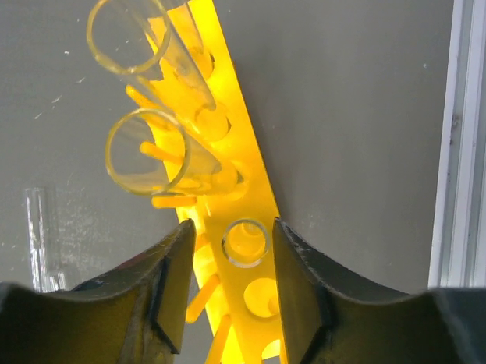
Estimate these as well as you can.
Point <432, 275> or the yellow rack seen at <253, 184>, which one's closer?
the yellow rack seen at <253, 184>
Roughly how far is point <432, 275> from the yellow rack seen at <253, 184> in the actual scene?
approximately 17.8 cm
What's the distance to point <60, 180> from the camera position?
approximately 26.0 cm
need distance point <6, 22> to point <65, 145>
approximately 12.6 cm
Point <57, 182> is how far from point <419, 43>?
approximately 32.0 cm
Tell me the distance from the viewpoint to point <483, 167>.
approximately 26.5 cm
